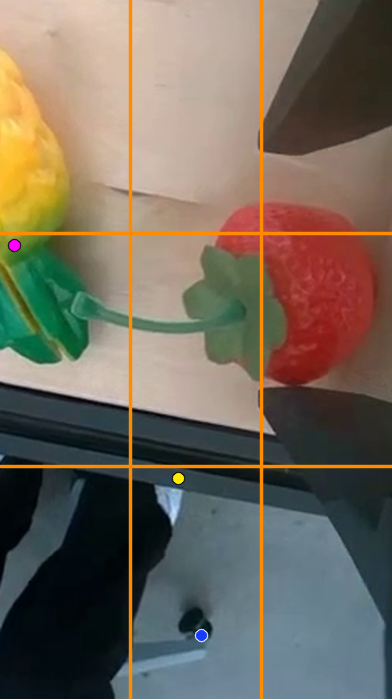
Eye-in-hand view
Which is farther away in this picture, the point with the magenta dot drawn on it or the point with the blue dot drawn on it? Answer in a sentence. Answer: Out of the point with the magenta dot drawn on it and the point with the blue dot drawn on it, the one further from the camera is the point with the blue dot drawn on it.
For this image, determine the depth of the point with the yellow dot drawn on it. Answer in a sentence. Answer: The distance between the lens and the point with the yellow dot drawn on it is 143 millimeters.
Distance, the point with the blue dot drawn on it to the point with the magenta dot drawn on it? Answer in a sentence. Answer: Measured in 3D, the distance from the point with the blue dot drawn on it to the point with the magenta dot drawn on it is 1089 millimeters.
